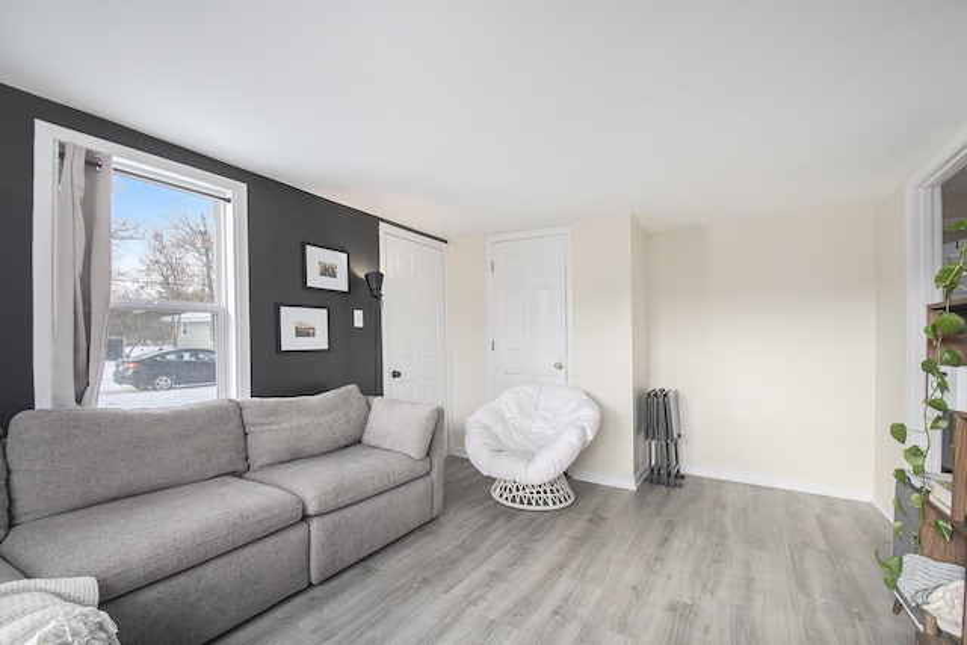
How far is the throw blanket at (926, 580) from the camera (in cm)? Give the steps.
Edge pixels: (897, 580), (963, 580)
True size ≈ 23.5 cm
Size in pixels = 963 − 897 = 66 px
Focal length ≈ 430 px
Depth = focal length × true size / size in pixels = 430 × 23.5 / 66 = 153.1 cm
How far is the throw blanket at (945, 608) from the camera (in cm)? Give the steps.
Edge pixels: (959, 579), (959, 638)
True size ≈ 19.8 cm
Size in pixels = 638 − 579 = 59 px
Depth = focal length × true size / size in pixels = 430 × 19.8 / 59 = 144.3 cm
